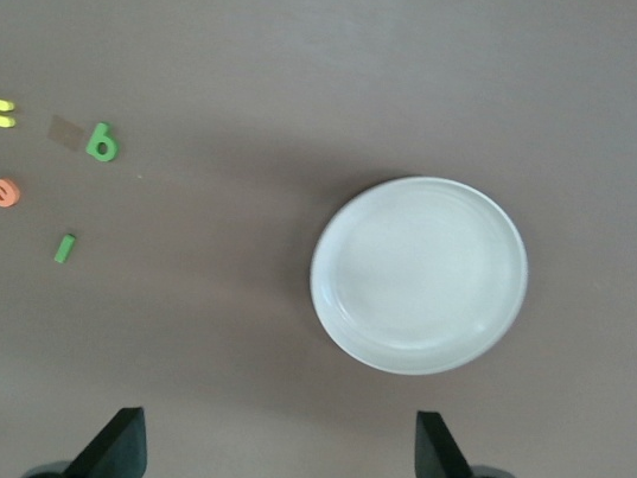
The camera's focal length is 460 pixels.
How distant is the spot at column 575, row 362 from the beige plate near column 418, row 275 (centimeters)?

I'd say 20 centimeters.

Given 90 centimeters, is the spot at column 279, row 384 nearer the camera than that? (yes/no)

Yes

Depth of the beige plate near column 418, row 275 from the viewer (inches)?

Roughly 18 inches from the viewpoint.

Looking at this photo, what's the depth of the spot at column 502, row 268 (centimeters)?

It's roughly 43 centimeters from the lens.

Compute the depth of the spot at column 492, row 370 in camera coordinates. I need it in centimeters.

That's 48 centimeters.

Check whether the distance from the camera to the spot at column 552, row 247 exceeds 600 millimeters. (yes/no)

No

